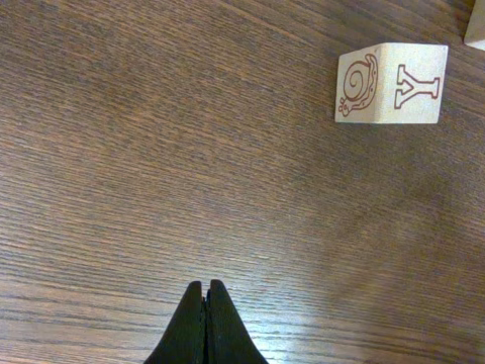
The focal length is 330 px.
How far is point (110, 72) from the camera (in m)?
0.134
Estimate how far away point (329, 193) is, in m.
0.164
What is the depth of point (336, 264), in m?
0.173
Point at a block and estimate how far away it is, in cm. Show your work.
Position in the image: (391, 74)
Endpoints: (391, 43), (391, 122)
Span in pixels = 122 - 43 = 79 px
True span: about 3.0 cm
Distance from the camera = focal length * true span / span in pixels = 330 * 3.0 / 79 = 12.5 cm
